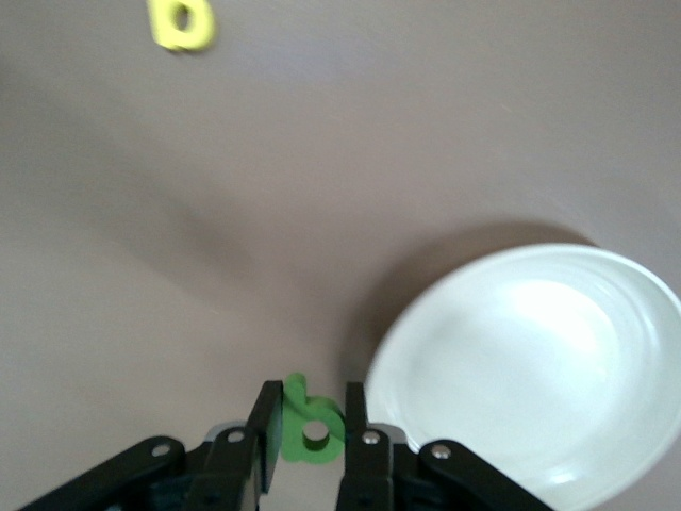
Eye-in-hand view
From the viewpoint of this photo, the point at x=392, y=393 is 252 mm away.
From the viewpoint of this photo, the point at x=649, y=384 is 258 mm away.
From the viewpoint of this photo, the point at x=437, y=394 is 262 mm away.
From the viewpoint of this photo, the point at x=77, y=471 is 275 mm away.
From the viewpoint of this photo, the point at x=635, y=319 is 246 mm away.
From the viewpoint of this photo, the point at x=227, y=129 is 210 mm away.
